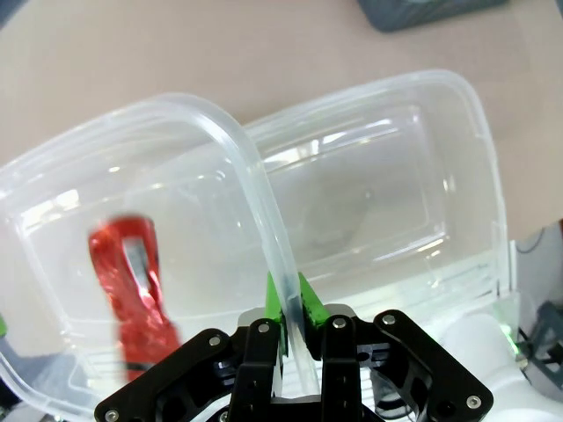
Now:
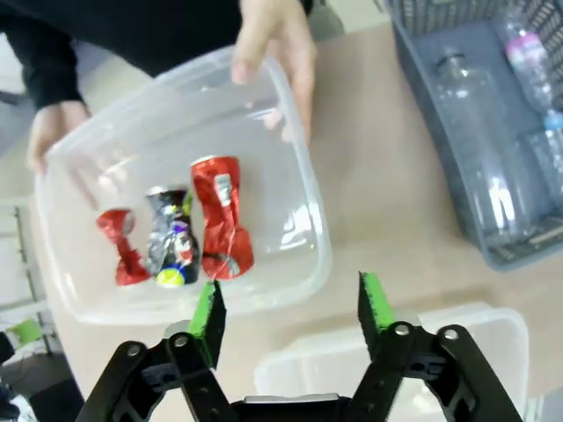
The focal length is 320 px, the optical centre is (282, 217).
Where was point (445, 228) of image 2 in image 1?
[349, 20]
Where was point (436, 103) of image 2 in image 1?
out of view
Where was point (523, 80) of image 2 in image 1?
out of view
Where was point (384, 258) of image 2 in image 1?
[279, 59]
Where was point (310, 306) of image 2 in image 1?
[198, 136]
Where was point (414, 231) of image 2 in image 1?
[312, 26]
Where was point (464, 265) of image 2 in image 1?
[382, 61]
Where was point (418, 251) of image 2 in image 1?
[319, 47]
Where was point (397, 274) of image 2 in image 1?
[297, 77]
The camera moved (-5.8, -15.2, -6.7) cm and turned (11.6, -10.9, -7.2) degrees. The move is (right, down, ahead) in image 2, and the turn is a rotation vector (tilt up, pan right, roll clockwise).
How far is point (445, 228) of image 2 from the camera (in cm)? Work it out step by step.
Match in image 1: (349, 20)
Lens distortion: too large to triangulate
Estimated depth ≈ 37.6 cm
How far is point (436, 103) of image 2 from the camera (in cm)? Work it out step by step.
Match in image 1: out of view, so can't triangulate
Estimated depth ≈ 26.3 cm
